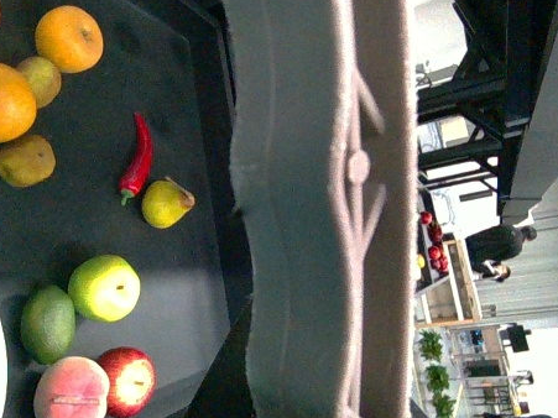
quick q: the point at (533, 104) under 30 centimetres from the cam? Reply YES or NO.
NO.
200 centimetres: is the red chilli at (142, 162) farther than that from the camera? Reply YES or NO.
NO.
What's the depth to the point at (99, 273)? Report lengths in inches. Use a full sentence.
From the lens, the point at (99, 273) is about 22.1 inches away.
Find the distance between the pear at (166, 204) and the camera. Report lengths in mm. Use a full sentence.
The pear at (166, 204) has a depth from the camera of 730 millimetres.
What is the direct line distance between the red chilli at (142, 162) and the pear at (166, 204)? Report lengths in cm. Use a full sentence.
Measured in 3D, the distance from the red chilli at (142, 162) to the pear at (166, 204) is 7.4 centimetres.
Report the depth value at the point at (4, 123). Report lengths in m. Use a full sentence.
The range from the camera to the point at (4, 123) is 0.467 metres.
